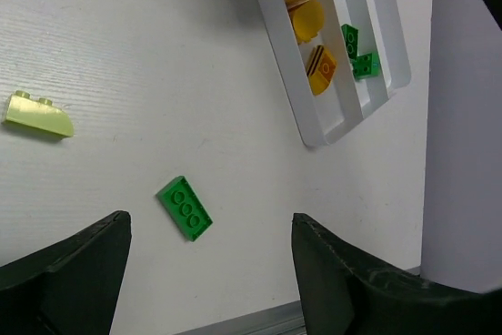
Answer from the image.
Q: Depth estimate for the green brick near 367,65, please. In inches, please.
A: 20.9 in.
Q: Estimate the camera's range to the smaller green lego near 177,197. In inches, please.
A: 14.4 in.
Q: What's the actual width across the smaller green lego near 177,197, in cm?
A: 3.6 cm.
